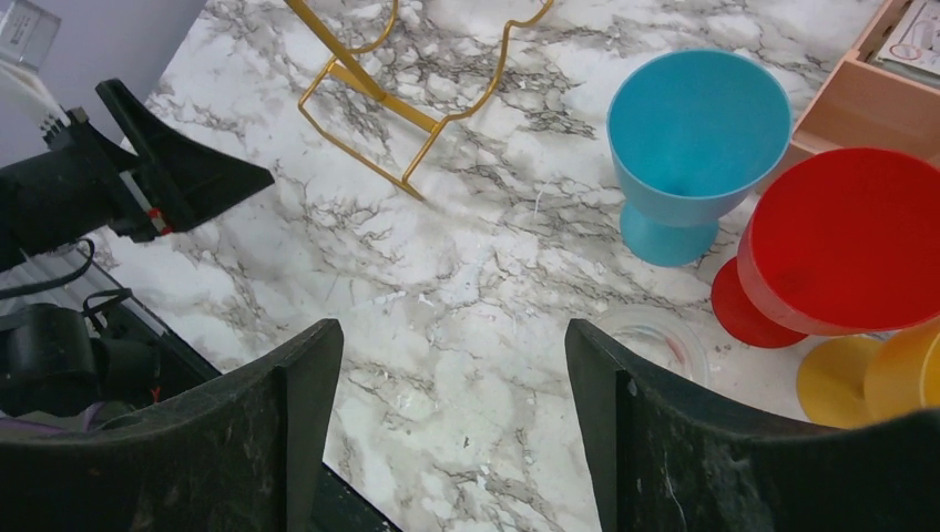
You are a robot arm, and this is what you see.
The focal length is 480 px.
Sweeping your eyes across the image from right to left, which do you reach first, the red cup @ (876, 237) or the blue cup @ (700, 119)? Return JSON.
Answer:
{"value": "the red cup"}
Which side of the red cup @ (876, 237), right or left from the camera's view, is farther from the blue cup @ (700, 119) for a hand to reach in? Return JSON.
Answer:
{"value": "right"}
